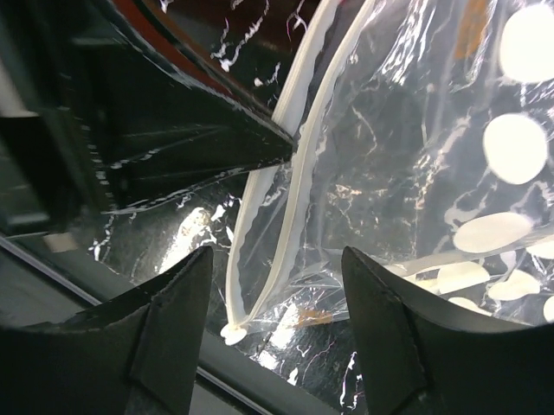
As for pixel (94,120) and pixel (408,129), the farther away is pixel (408,129).
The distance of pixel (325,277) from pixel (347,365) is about 71 mm.
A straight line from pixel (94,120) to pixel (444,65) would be 259 mm long.
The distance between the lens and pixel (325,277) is 266 mm.
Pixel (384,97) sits 265 mm from the camera.
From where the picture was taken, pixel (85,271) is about 287 mm away.
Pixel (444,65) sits 261 mm from the camera.
